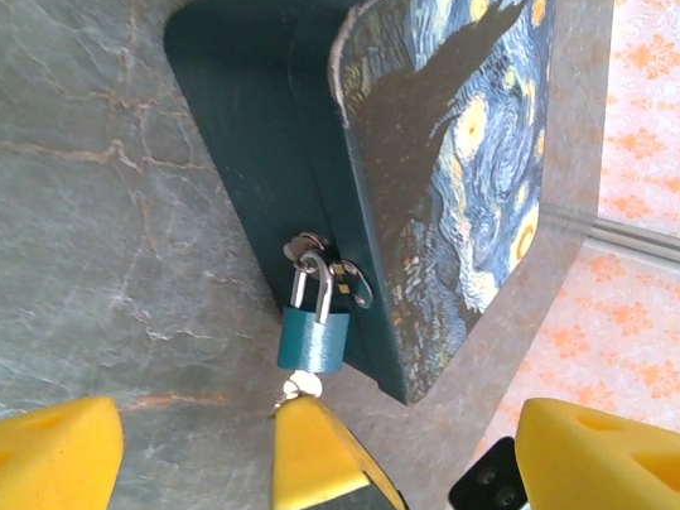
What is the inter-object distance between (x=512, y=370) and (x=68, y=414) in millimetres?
683

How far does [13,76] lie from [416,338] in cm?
16.0

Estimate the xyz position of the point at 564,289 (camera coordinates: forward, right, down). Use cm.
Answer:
(84.1, 37.0, 5.7)

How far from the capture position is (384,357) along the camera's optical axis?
0.196m

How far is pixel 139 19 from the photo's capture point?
0.145 meters

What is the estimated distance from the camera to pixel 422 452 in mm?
506

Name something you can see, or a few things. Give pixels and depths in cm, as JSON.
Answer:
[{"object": "small teal padlock", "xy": [314, 338], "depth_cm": 18.0}]

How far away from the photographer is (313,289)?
0.613 feet

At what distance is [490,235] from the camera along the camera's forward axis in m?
0.223

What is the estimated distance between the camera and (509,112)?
19.4 cm

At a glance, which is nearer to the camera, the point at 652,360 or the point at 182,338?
the point at 182,338

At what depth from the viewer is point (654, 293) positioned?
789 mm

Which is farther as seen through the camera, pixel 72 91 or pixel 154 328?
pixel 154 328

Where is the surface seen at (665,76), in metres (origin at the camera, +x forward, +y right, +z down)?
(0.574, 0.370, -0.203)

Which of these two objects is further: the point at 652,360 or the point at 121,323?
the point at 652,360

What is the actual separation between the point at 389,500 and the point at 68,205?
0.478ft

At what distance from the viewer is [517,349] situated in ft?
2.219

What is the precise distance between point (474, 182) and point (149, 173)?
0.391ft
